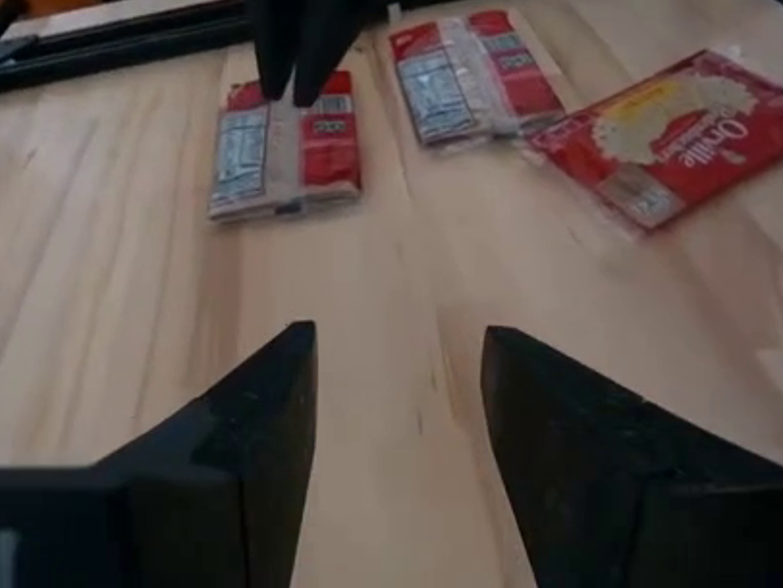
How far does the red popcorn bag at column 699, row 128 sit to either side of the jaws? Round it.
Right: 21 cm.
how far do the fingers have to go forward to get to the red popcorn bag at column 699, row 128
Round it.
About 30 cm.
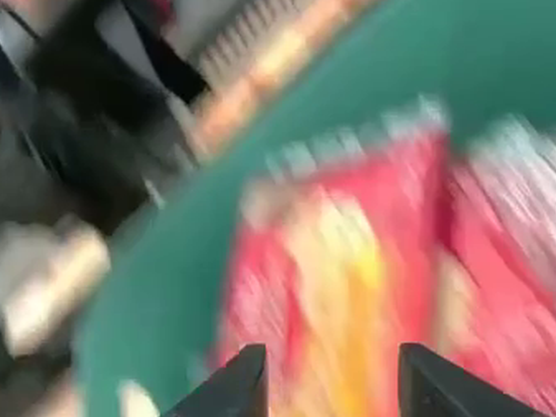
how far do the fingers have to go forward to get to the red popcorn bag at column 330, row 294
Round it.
About 9 cm.
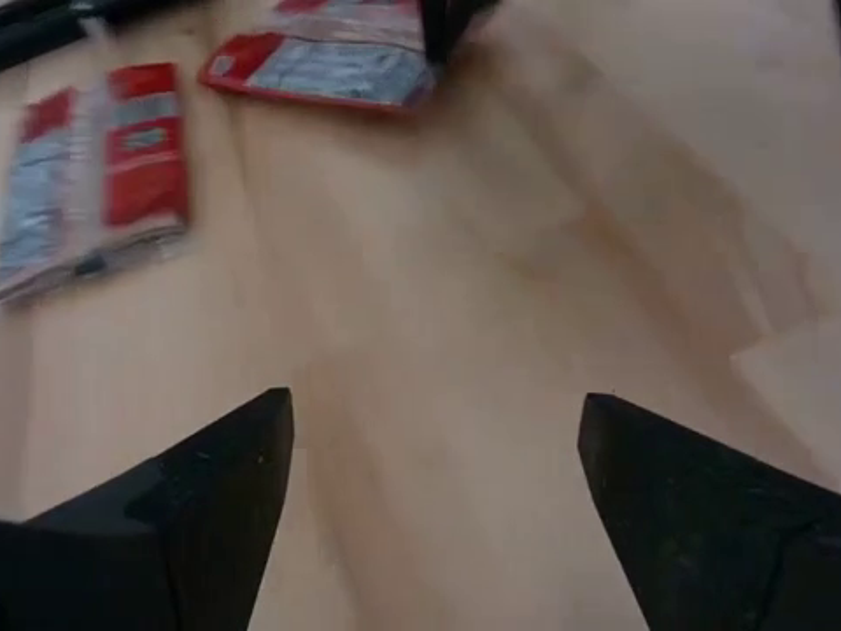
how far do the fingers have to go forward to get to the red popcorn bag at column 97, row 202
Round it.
About 19 cm.
